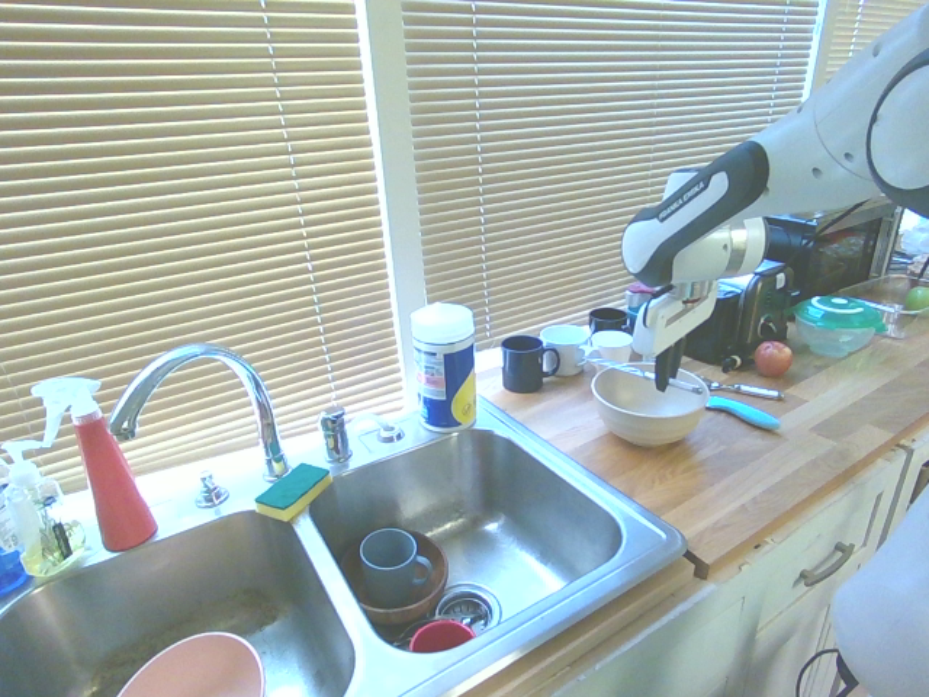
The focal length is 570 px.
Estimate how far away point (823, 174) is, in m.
0.499
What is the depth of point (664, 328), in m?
0.832
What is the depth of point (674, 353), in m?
0.904
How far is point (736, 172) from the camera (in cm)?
54.9
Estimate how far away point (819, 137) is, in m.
0.487
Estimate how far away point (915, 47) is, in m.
0.398
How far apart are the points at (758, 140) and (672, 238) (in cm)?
13.4
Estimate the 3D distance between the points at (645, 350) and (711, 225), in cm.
26.5
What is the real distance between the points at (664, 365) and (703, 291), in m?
0.139
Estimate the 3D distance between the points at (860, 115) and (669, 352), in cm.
48.5
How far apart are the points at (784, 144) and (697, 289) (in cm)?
32.2
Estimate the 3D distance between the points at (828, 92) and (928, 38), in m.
0.080
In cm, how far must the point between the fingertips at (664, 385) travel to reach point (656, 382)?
1.6
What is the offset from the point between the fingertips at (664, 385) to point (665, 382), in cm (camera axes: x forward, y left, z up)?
-2.0, 0.5, 0.6
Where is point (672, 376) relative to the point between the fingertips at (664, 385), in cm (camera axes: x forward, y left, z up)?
-1.3, -1.0, 1.5
